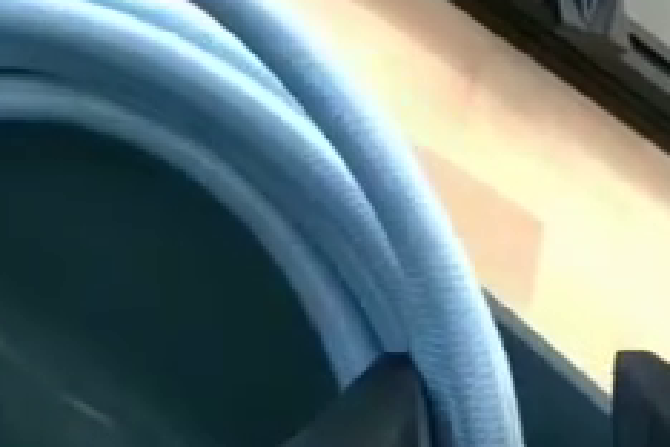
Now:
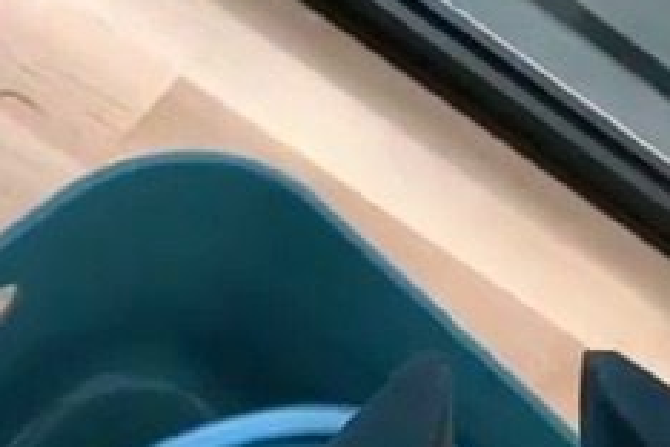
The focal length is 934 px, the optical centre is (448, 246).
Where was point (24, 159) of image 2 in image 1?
out of view
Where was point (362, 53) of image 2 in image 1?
out of view
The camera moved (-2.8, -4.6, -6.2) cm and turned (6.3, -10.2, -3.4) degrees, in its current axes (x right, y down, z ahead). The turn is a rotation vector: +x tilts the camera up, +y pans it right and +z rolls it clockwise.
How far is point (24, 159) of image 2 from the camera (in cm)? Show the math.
Match in image 1: out of view, so can't triangulate
Depth by eye ≈ 25.2 cm
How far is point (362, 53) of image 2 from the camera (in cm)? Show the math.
Match in image 1: out of view, so can't triangulate
Depth by eye ≈ 32.0 cm
